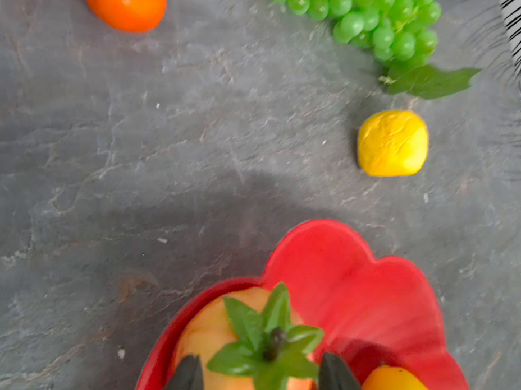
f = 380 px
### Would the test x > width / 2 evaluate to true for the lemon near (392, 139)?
yes

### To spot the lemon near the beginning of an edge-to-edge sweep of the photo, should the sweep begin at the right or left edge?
right

